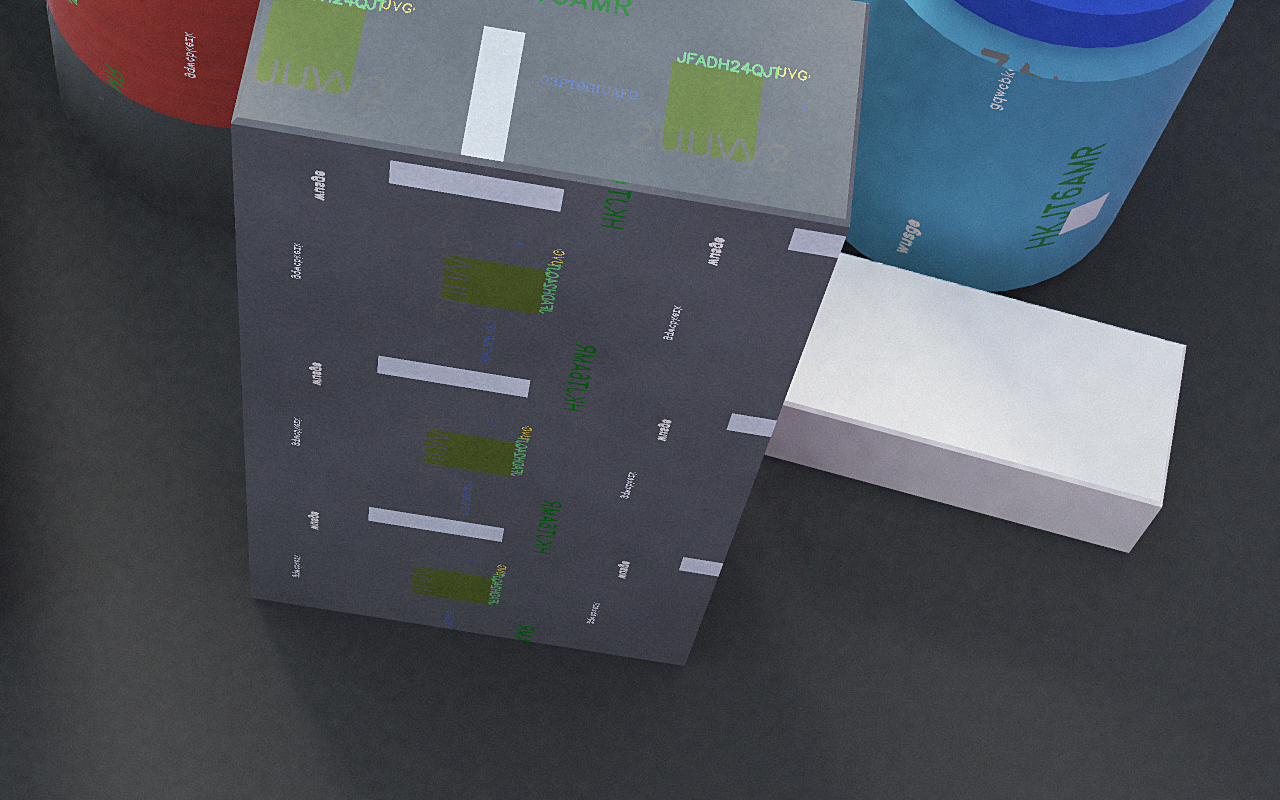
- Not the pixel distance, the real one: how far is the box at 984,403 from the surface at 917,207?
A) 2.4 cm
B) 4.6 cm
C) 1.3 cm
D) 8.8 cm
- B) 4.6 cm
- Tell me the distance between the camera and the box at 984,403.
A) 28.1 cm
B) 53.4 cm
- B) 53.4 cm
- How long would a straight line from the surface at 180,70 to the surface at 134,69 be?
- 1.2 cm
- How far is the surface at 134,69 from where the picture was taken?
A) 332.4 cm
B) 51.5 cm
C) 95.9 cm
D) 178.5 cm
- B) 51.5 cm
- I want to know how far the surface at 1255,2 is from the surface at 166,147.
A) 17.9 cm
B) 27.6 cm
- B) 27.6 cm
